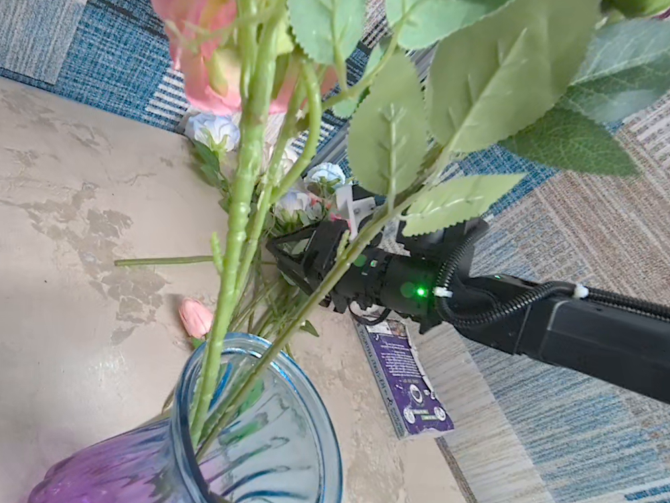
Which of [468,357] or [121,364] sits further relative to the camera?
[468,357]

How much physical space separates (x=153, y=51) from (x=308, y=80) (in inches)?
22.71

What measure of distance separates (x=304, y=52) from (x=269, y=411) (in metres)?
0.170

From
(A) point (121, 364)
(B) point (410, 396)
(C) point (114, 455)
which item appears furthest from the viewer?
(B) point (410, 396)

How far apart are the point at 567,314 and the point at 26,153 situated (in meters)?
0.552

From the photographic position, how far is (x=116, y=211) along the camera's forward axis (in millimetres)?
510

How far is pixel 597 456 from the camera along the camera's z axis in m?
0.720

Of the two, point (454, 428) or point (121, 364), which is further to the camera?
point (454, 428)

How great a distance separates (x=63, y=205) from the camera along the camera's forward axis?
454 mm

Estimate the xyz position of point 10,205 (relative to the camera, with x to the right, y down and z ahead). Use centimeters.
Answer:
(-32.8, -4.6, 40.1)

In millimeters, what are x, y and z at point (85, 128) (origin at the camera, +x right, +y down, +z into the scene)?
(-328, -154, 550)

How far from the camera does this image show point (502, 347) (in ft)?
1.441

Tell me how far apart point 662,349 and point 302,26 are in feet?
1.266

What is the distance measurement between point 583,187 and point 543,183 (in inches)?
2.05

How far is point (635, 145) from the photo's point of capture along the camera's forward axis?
2.425 feet

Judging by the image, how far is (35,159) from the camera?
1.502 feet

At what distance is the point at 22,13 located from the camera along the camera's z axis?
1.584 ft

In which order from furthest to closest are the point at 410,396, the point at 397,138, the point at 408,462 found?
the point at 410,396, the point at 408,462, the point at 397,138

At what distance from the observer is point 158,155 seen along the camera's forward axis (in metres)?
0.637

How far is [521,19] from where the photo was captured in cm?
17.8

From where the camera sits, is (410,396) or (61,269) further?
(410,396)

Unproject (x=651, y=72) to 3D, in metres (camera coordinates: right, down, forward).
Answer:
(0.118, -0.063, 0.215)

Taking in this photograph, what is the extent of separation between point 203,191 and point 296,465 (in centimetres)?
51.5
